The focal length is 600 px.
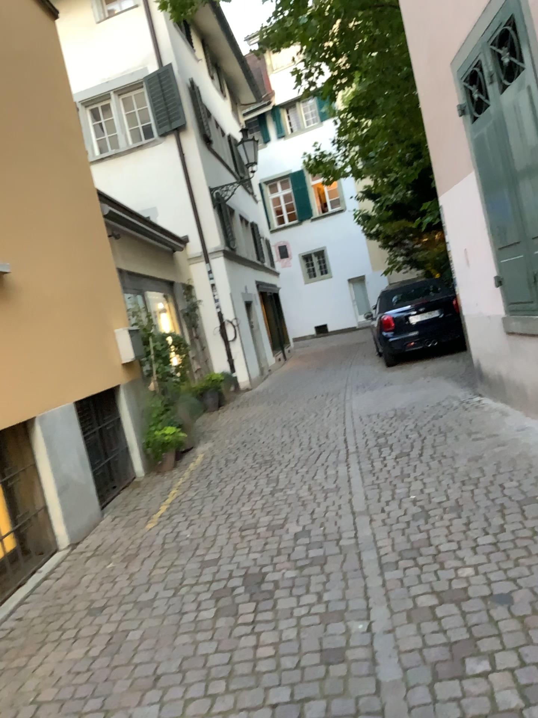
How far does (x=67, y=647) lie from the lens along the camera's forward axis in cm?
285

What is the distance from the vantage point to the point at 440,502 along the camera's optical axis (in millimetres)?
3660

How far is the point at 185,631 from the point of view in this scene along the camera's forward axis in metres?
2.78

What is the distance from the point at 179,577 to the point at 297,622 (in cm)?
98

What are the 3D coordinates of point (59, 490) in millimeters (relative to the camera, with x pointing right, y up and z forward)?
(-1527, -1020, 4391)

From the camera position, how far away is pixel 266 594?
2979mm

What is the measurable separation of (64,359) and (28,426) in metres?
0.82

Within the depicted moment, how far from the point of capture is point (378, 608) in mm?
2617

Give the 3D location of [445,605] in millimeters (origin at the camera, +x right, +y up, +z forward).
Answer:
(746, -1067, 2518)

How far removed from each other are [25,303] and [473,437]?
3617mm

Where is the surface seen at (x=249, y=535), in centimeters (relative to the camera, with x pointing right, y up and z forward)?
(-12, -118, 386)

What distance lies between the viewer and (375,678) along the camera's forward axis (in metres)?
2.15

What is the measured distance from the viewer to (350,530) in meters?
3.58

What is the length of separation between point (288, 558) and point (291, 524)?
523 millimetres

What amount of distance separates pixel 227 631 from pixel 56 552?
82.9 inches

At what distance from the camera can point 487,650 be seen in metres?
2.17

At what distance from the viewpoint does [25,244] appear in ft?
15.3
